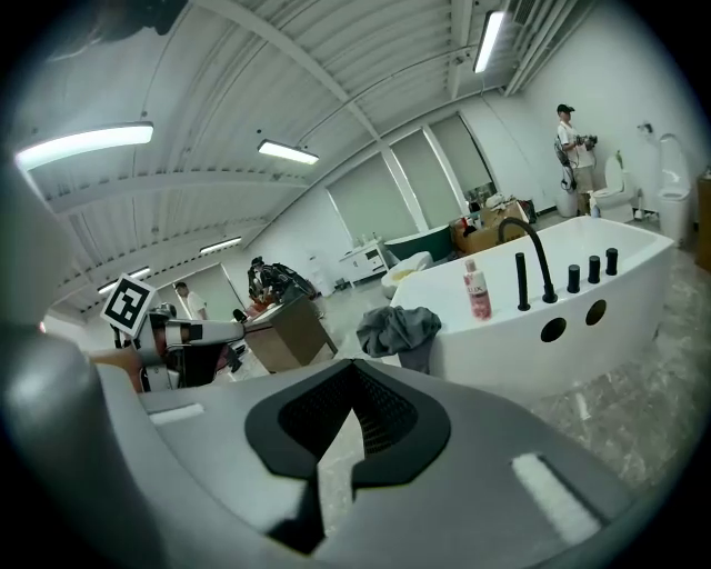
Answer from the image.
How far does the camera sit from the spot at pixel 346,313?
Roughly 2.662 metres
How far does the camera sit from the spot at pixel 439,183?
Roughly 2.885 metres
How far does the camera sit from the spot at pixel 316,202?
Roughly 3.851 metres
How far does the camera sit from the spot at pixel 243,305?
Roughly 5.221 metres
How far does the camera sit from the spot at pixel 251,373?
Roughly 2.115 metres
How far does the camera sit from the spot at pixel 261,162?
Roughly 2.173 metres
